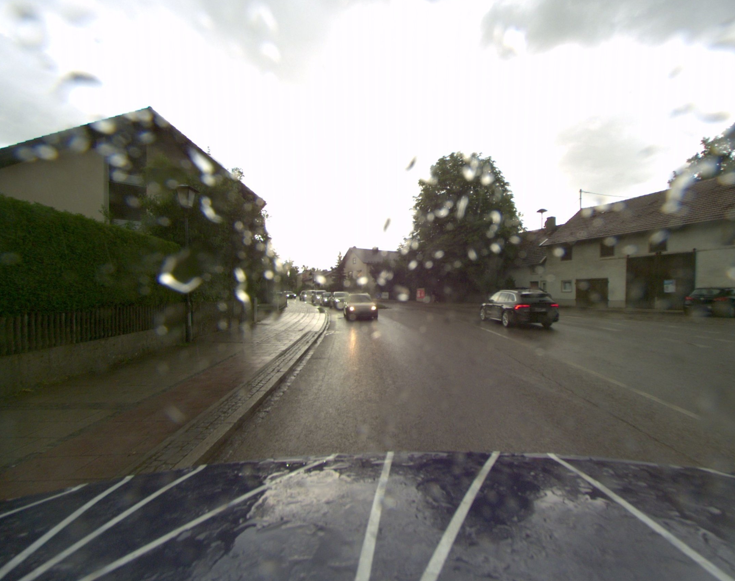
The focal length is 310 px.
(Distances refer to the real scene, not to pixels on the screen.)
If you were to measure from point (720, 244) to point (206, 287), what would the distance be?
26.1m

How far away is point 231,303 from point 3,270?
7.39 m

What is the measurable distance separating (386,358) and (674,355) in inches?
266

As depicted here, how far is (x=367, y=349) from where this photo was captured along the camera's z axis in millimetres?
9037

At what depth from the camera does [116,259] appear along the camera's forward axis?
6.37 m

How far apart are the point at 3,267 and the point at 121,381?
2.27 meters

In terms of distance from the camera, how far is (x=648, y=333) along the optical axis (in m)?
10.1

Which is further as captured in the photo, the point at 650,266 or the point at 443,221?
the point at 443,221

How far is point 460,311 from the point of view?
2180 centimetres

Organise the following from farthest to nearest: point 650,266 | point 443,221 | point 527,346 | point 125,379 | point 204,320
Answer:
point 443,221
point 650,266
point 204,320
point 527,346
point 125,379

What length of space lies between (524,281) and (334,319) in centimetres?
1965

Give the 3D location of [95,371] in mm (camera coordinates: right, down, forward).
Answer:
(-4755, 1434, 5900)

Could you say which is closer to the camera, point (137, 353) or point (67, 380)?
point (67, 380)

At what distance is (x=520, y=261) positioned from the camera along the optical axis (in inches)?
1131

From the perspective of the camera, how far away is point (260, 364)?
275 inches

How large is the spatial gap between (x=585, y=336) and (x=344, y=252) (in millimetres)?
58939

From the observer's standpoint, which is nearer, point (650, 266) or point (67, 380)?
point (67, 380)

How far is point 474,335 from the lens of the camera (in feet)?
35.9

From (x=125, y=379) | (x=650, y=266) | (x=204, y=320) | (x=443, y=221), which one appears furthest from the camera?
(x=443, y=221)

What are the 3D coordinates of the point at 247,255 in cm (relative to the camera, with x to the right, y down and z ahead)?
(-475, -139, 1296)

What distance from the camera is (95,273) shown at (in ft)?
19.3

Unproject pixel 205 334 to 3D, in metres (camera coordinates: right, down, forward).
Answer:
(-4.85, 1.34, 9.87)

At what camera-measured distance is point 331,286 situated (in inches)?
2652
